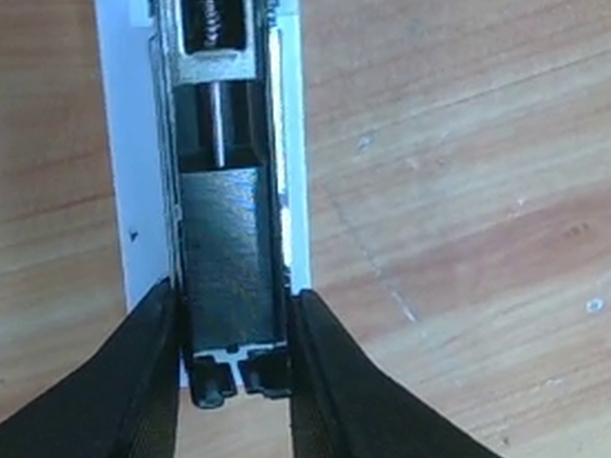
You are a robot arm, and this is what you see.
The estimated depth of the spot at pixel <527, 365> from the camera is 18.4cm.
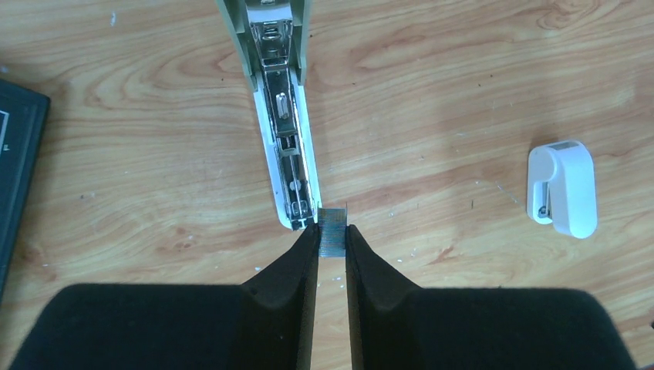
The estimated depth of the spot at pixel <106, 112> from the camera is 19.3cm.
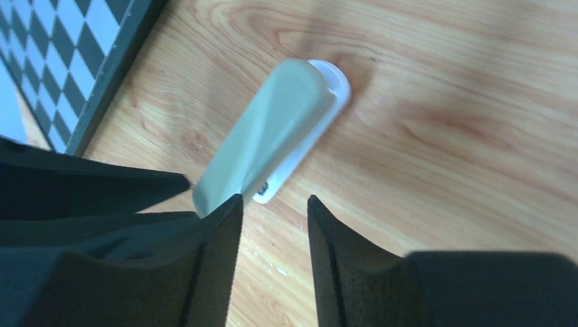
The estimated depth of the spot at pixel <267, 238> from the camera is 22.7cm.
